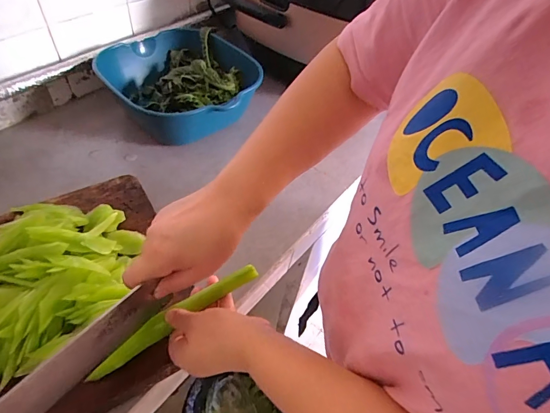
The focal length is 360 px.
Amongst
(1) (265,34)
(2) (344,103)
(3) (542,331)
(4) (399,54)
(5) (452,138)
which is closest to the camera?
(3) (542,331)

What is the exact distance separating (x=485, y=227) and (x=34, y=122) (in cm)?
70.3

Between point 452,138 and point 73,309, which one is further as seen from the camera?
point 73,309

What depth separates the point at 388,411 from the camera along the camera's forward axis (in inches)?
10.12

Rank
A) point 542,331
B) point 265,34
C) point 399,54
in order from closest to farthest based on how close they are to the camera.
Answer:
point 542,331 < point 399,54 < point 265,34

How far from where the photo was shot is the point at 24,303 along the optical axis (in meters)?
0.369

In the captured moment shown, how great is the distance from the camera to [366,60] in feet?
1.062

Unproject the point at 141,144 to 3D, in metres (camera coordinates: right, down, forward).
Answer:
(-0.229, -0.106, 0.624)

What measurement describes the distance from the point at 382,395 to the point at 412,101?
0.694ft

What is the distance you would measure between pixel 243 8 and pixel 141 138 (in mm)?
300

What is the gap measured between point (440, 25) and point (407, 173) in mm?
102

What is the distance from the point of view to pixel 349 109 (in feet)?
1.176

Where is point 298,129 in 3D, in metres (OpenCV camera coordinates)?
(0.022, -0.074, 0.350)

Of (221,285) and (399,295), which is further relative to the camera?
(221,285)

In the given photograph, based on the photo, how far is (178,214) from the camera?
335 millimetres

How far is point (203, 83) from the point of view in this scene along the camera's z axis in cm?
66.4

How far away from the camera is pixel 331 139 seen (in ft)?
1.210

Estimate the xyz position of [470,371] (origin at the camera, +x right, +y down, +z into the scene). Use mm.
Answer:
(93, 79, 173)

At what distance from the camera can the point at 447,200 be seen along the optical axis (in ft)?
0.687

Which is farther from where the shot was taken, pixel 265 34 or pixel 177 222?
pixel 265 34

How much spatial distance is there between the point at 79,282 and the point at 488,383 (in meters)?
0.381

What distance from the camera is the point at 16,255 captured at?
39.9 centimetres

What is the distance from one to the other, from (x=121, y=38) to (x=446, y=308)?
0.721m
